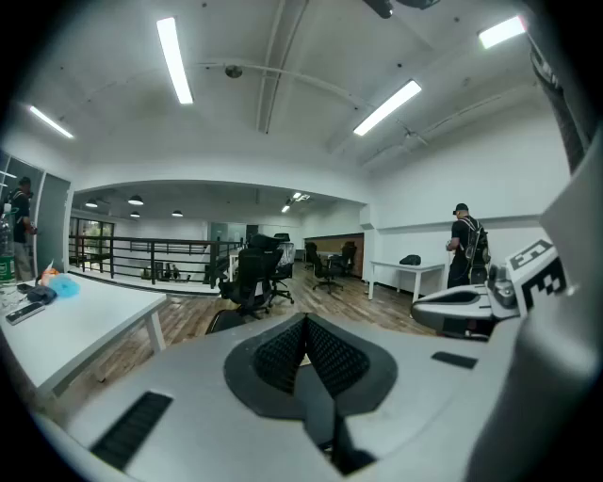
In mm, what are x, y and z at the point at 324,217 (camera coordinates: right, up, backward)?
(931, 1098, -6215)

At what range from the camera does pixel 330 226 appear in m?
5.787

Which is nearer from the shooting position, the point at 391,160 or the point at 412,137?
the point at 412,137

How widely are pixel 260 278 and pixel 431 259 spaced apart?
3033 millimetres

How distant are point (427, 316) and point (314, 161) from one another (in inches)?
140.92

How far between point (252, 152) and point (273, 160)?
1.623ft

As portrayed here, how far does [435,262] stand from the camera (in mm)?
2111

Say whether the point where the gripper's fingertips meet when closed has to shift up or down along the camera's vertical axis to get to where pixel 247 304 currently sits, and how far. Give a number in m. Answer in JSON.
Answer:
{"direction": "down", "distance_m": 0.610}

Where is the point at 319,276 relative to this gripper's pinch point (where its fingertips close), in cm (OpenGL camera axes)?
(36.6, -72.3, -309.9)

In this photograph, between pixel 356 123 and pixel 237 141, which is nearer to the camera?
pixel 356 123

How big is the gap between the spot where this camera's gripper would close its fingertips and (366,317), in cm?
218.8

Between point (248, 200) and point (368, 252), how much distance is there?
467.5 centimetres

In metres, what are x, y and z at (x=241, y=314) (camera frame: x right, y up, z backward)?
(-0.772, -0.905, -1.587)

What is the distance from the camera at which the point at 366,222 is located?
3.574m

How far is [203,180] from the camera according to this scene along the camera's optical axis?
2363mm

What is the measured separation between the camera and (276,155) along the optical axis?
2811 mm

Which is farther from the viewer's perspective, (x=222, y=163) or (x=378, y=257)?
(x=378, y=257)

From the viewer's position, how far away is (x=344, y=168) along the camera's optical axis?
334.8 centimetres

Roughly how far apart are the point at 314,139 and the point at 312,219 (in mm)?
3496

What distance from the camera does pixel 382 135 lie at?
2.356 metres

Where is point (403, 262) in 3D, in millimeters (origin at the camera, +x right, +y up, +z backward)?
(1721, -337, -2148)

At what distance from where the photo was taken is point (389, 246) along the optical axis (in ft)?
10.518

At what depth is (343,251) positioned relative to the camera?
4.187 metres

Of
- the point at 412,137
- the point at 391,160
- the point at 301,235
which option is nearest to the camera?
the point at 412,137

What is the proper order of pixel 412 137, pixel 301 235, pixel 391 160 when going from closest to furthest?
1. pixel 412 137
2. pixel 391 160
3. pixel 301 235

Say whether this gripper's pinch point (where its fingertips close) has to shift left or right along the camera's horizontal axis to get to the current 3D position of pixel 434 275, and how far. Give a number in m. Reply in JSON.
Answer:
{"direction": "right", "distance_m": 2.440}

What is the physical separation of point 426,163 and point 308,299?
3.647 metres
